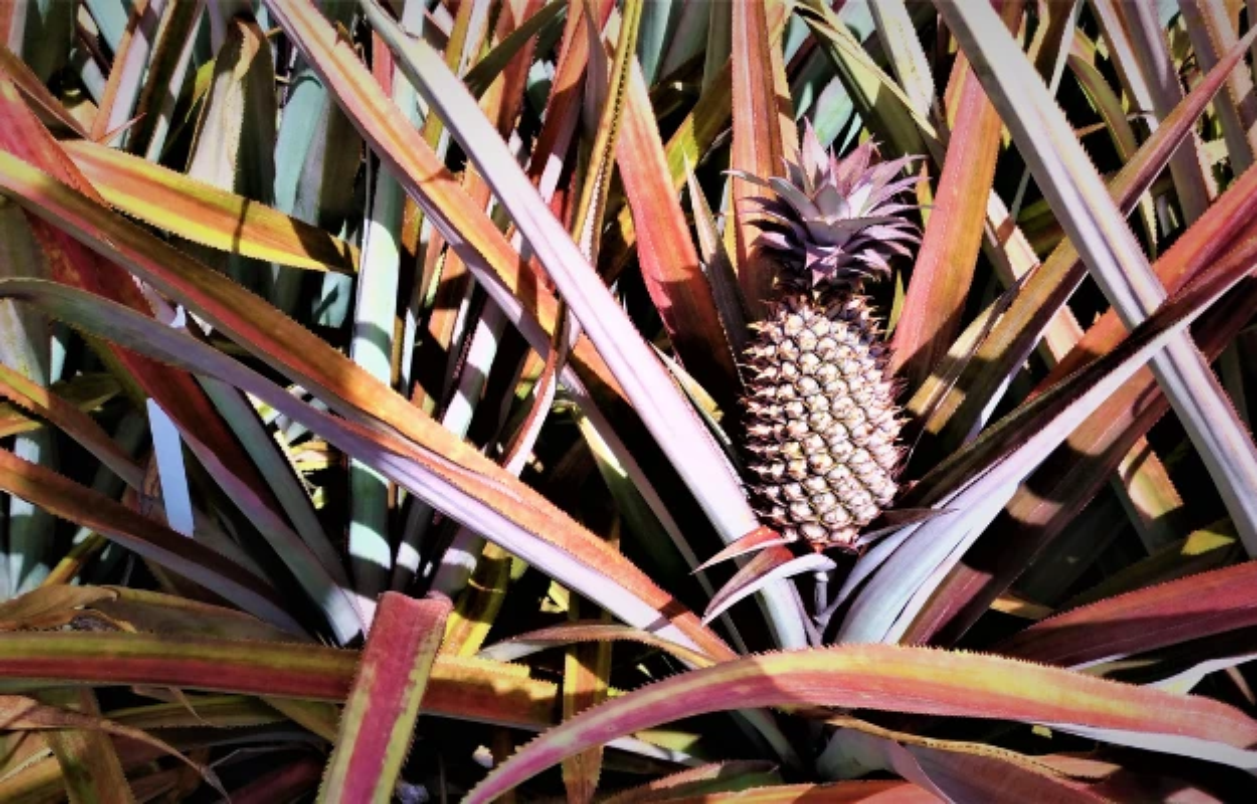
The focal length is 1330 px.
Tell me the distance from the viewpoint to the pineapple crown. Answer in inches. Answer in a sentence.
In camera coordinates, the pineapple crown has a depth of 29.5 inches.

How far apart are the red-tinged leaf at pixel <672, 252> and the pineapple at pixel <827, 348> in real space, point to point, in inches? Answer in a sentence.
A straight line from the red-tinged leaf at pixel <672, 252> to the pineapple at pixel <827, 348> would be 5.9 inches long.

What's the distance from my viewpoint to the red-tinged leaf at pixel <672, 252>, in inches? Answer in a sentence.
The range from the camera to the red-tinged leaf at pixel <672, 252> is 34.4 inches.

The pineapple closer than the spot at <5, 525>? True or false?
True

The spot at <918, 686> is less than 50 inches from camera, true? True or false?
True

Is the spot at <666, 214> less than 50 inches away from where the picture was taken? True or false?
True

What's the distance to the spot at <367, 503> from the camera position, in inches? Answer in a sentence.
Along the camera's viewing axis, the spot at <367, 503> is 34.4 inches out.

